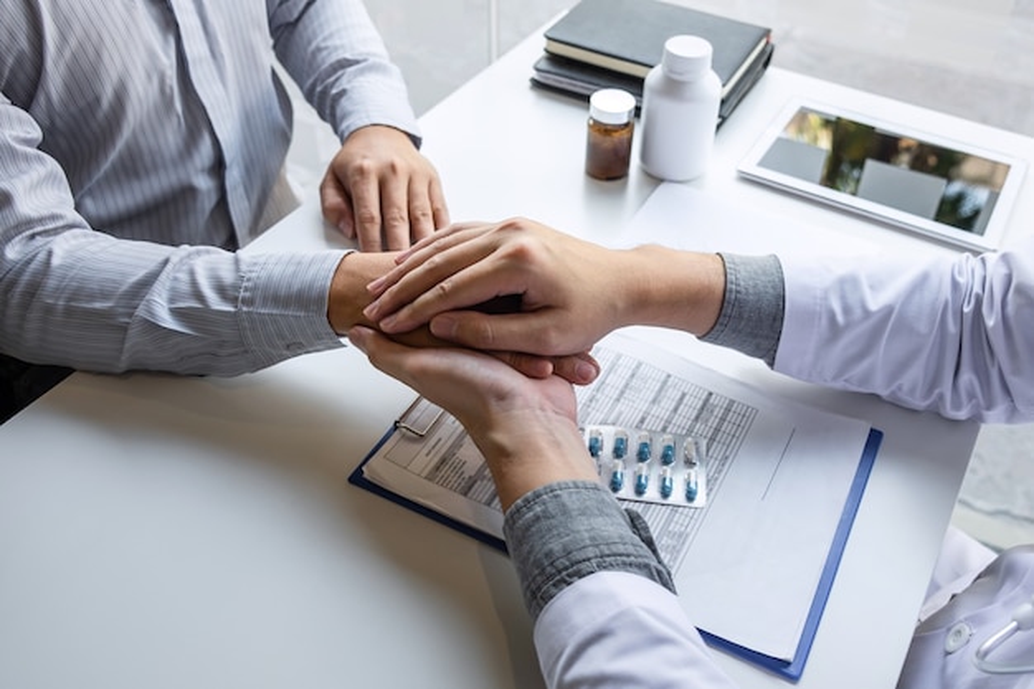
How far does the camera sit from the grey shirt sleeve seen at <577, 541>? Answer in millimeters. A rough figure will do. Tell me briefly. That's 837 mm.
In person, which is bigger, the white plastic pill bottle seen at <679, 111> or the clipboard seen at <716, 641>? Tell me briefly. Looks like the clipboard.
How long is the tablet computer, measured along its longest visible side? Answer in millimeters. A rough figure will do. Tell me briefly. close to 213 mm
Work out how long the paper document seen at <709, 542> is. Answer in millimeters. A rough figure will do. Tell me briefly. Looks like 294 mm.
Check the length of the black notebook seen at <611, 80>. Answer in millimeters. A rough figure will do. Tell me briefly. Maybe 199 mm.
